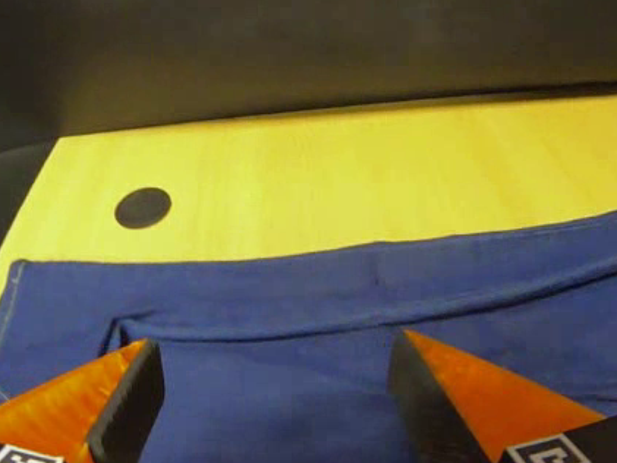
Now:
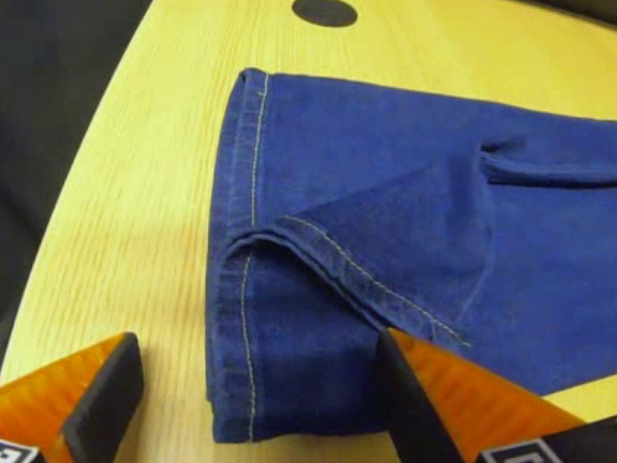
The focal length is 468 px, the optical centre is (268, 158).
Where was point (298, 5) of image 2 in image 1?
[121, 206]
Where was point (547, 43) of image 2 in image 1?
[394, 167]
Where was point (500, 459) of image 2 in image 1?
on the gripper
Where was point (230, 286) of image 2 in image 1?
out of view
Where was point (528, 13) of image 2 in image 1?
[385, 126]
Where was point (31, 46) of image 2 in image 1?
out of view
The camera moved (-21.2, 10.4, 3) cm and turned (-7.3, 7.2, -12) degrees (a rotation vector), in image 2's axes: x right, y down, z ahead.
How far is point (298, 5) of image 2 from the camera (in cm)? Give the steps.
Match in image 1: (121, 206)
Lens distortion: too large to triangulate
Depth: about 36.8 cm
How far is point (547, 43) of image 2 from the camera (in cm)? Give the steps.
Match in image 1: (394, 167)
Lens distortion: too large to triangulate
Depth: about 39.2 cm
